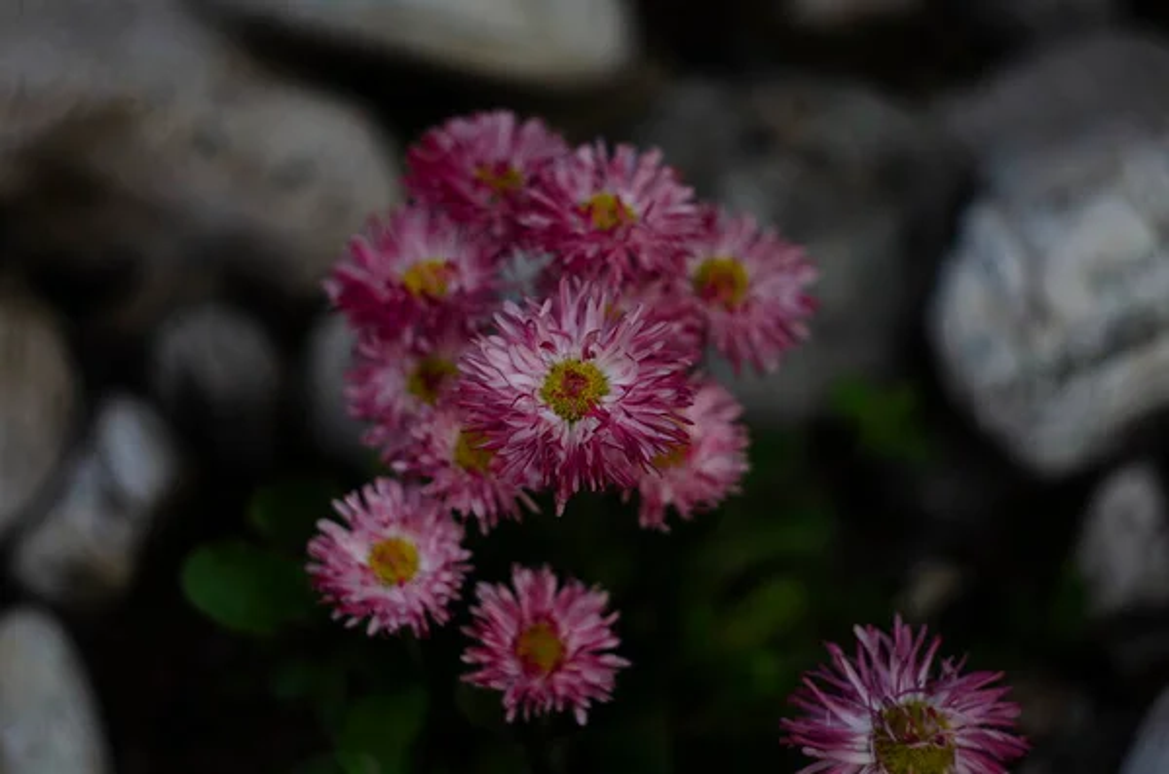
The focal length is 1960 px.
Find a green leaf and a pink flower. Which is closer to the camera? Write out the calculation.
Green leaf: at (246, 587), depth ≈ 39.7 cm
Pink flower: at (575, 392), depth ≈ 30.9 cm
Depths: 30.9 < 39.7
Closer: pink flower
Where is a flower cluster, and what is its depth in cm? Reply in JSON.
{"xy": [538, 381], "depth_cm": 31.2}
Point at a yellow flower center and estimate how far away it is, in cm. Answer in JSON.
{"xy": [573, 388], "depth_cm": 30.9}
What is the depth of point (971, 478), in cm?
53.9
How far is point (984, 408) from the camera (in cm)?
51.4
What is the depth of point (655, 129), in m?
0.58
